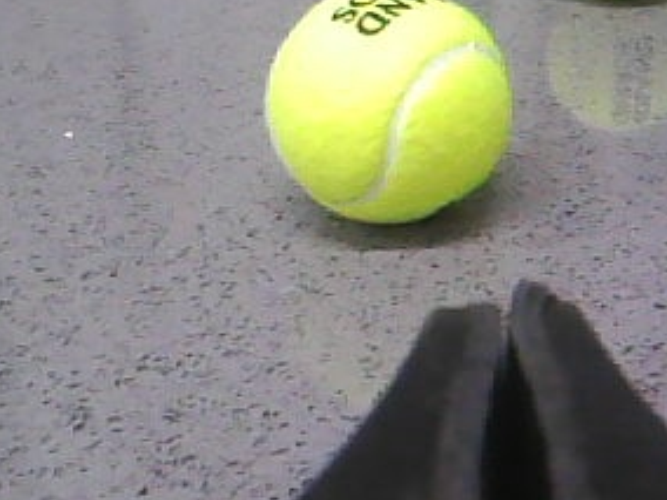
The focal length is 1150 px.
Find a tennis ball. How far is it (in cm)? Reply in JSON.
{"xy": [388, 83], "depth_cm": 29.5}
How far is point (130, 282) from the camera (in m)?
0.307
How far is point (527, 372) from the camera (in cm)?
10.2
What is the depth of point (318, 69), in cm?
30.1
